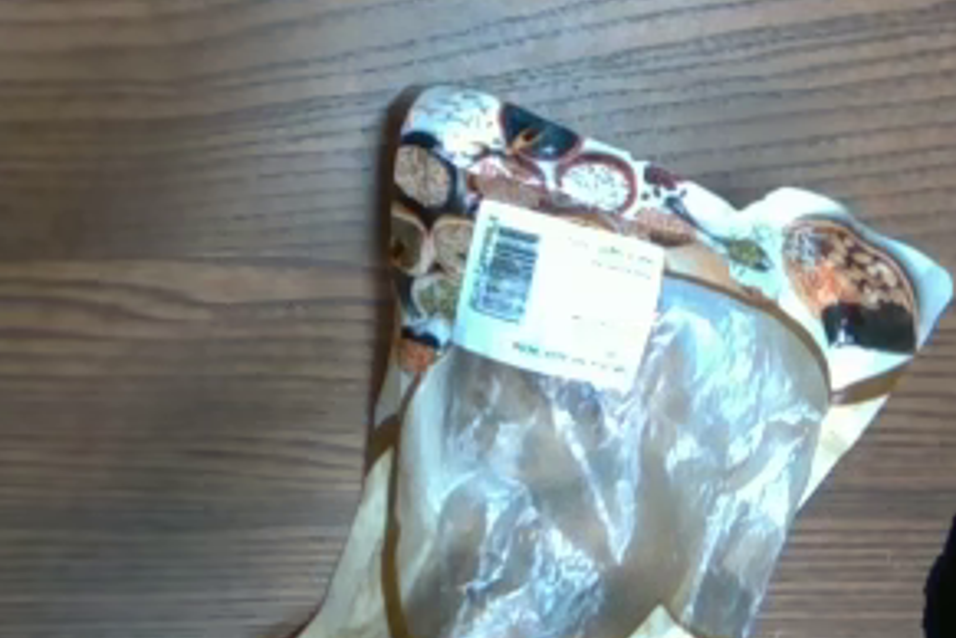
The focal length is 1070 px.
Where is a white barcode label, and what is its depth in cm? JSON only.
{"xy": [563, 277], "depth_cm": 27.1}
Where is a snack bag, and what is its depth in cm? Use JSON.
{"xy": [658, 340], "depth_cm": 27.1}
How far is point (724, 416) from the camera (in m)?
0.272
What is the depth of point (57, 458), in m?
0.306
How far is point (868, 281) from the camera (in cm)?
28.1
